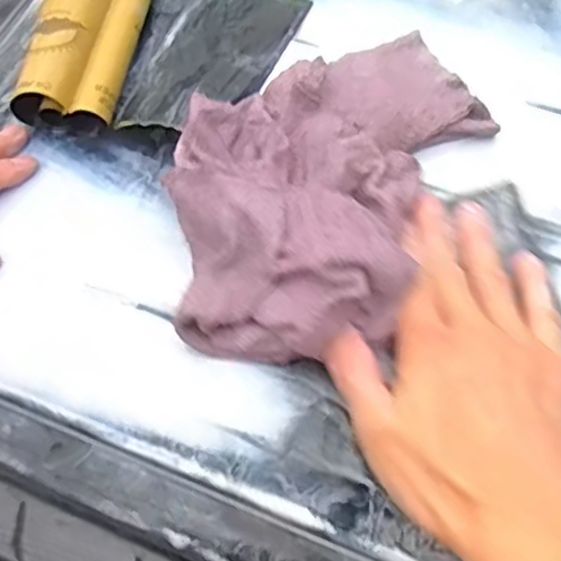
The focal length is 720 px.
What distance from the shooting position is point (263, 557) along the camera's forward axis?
0.319 metres

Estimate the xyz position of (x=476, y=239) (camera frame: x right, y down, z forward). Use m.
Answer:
(0.101, -0.021, 0.366)

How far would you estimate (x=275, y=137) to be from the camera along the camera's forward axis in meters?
0.371

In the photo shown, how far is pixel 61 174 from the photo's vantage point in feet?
1.330

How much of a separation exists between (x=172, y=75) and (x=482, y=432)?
0.890ft

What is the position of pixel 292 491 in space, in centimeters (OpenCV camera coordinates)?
(0.6, 9.6, 32.7)

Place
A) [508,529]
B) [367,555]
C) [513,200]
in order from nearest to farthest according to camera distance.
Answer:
1. [508,529]
2. [367,555]
3. [513,200]

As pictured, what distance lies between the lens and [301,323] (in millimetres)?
317

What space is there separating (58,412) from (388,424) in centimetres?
16.2

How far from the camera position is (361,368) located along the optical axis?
0.317m

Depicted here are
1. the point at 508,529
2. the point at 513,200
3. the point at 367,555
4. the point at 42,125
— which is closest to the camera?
the point at 508,529

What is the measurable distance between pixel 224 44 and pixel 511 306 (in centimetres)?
23.7

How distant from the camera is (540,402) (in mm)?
305

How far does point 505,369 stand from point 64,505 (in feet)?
0.688

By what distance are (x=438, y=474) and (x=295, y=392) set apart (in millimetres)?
83

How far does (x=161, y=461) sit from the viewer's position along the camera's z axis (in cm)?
33.6

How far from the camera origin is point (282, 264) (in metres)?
0.325

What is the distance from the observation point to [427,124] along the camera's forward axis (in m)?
0.391

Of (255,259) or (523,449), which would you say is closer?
(523,449)

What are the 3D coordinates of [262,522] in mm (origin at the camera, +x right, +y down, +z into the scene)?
(-8, 110, 325)

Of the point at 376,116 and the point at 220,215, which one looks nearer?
the point at 220,215

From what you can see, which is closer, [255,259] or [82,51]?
[255,259]

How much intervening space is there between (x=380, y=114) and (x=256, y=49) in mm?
98
